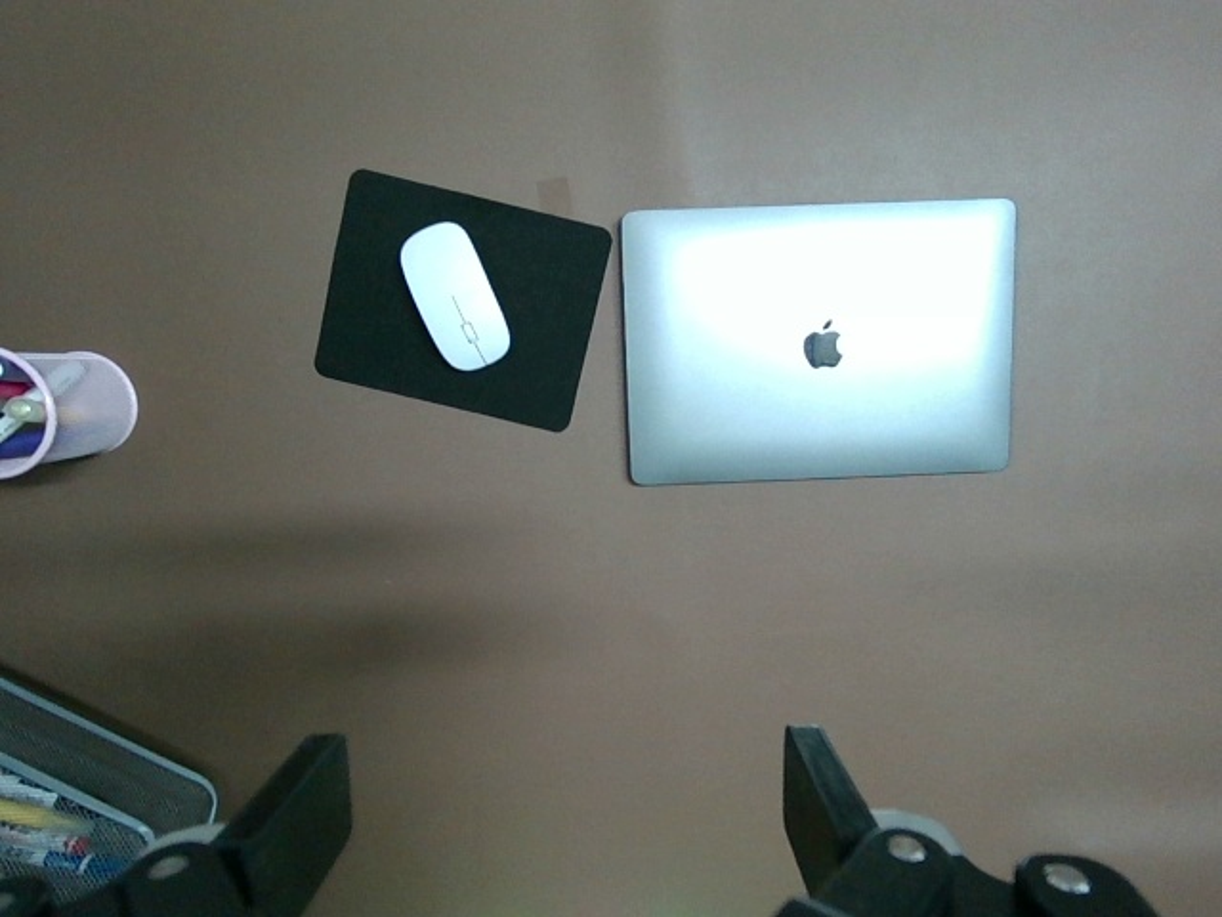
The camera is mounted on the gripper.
If this photo were printed on thin paper and viewed from the back against a light, which side would the laptop be on, right or left? left
If this photo were mirrored by mistake, on which side of the laptop would the mouse appear, right or left? right
Should a claim that the mouse takes up less space than the laptop be corrected? no
Which one is the better candidate to be covered up by placing the other over it, the mouse or the laptop? the mouse
